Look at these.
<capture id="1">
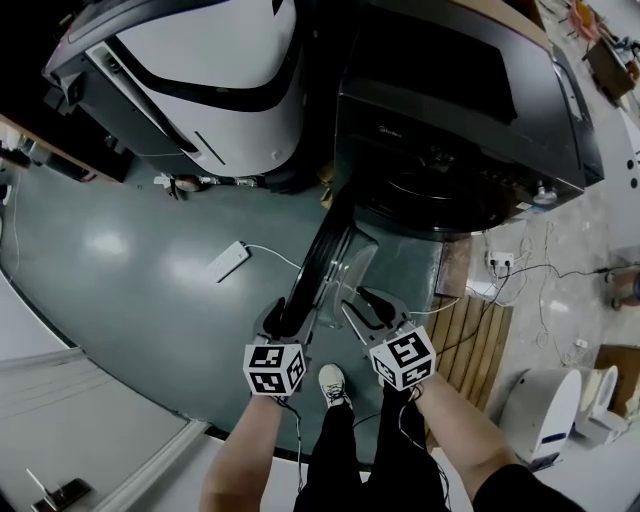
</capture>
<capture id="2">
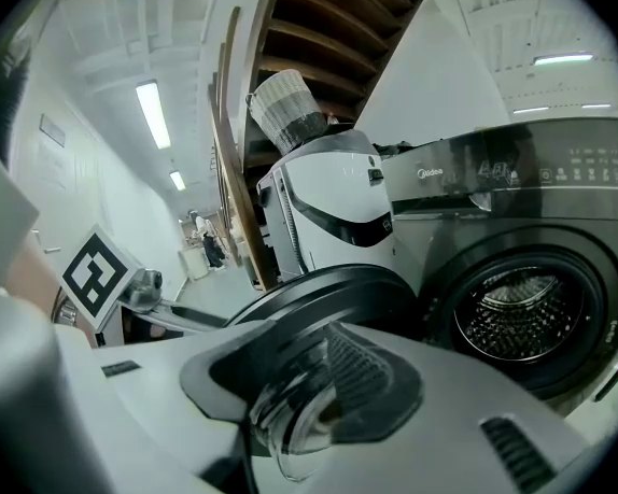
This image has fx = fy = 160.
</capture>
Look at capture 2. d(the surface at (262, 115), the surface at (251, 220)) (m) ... 0.92
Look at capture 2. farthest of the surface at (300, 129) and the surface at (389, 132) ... surface at (389, 132)
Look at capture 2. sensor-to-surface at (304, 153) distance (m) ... 0.62
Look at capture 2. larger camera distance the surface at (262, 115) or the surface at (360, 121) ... surface at (360, 121)
